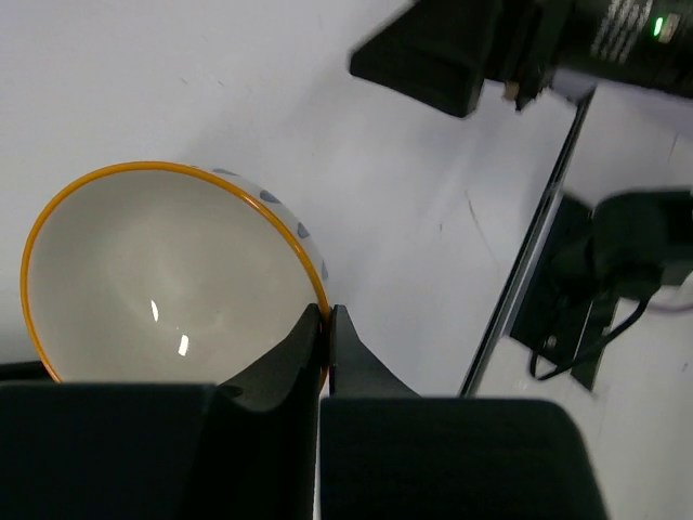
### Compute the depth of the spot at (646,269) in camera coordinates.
About 34.3 centimetres

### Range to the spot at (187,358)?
About 17.5 centimetres

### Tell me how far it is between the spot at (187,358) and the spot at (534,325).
About 38.1 centimetres

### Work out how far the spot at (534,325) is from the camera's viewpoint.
About 44.6 centimetres

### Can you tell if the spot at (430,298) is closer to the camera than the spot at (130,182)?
No

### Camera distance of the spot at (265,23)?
About 48.9 centimetres

